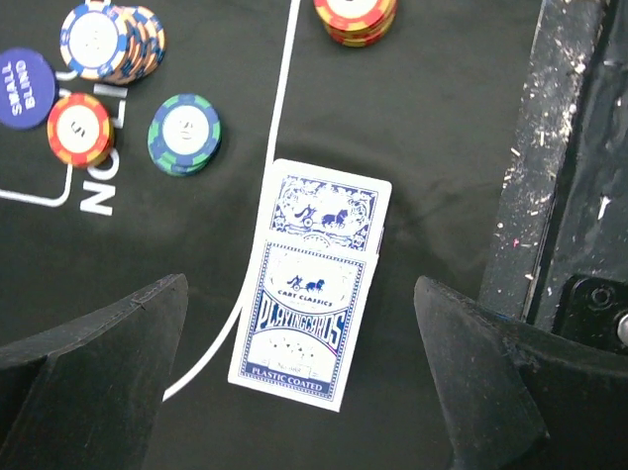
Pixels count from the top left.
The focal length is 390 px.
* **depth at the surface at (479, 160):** 214 mm.
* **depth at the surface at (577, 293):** 212 mm.
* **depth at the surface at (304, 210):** 207 mm.
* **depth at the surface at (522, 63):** 207 mm.
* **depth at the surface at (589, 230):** 214 mm.
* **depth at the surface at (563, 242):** 217 mm.
